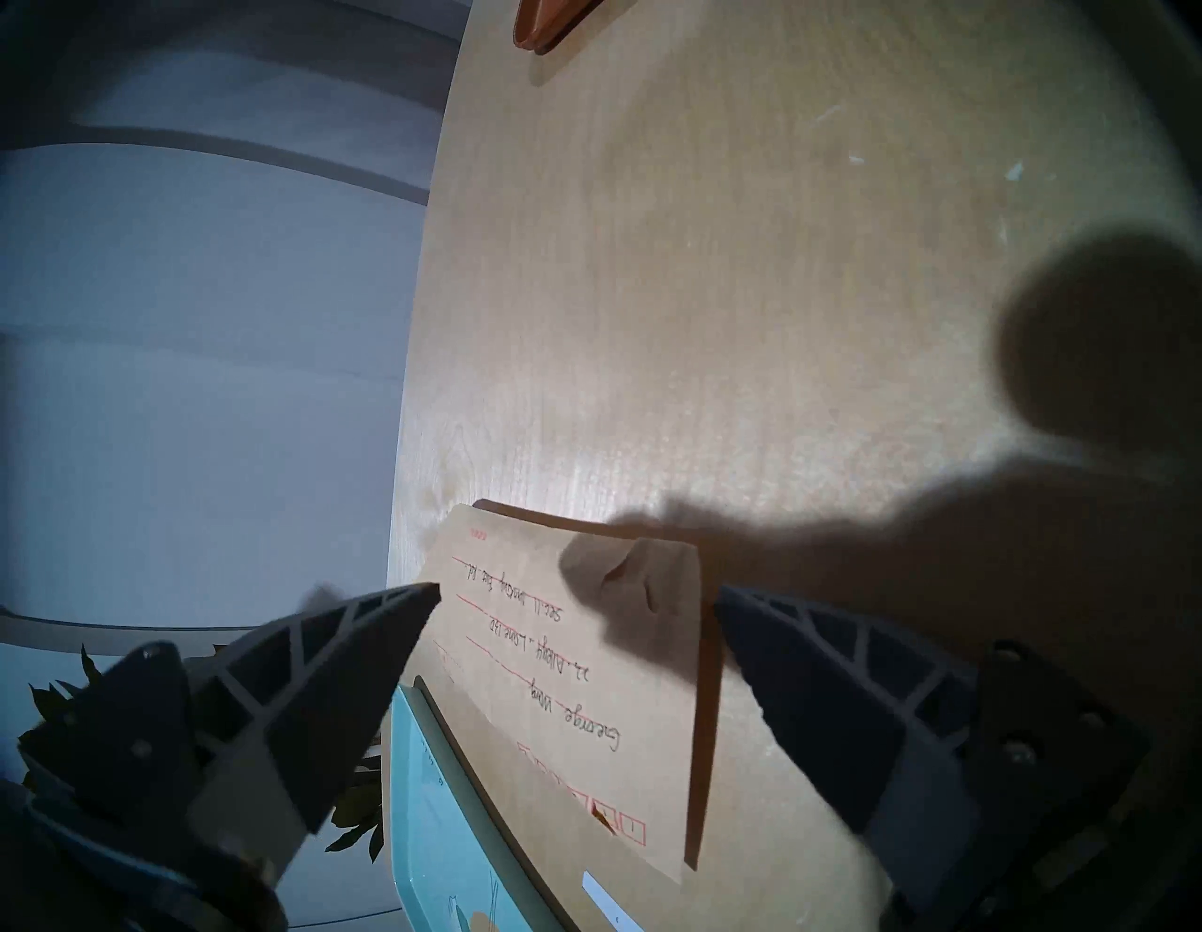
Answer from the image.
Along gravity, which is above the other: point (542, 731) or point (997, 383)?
Point (542, 731) is higher.
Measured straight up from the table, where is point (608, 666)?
It's 1.8 cm up.
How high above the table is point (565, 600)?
It's 2.1 cm up.
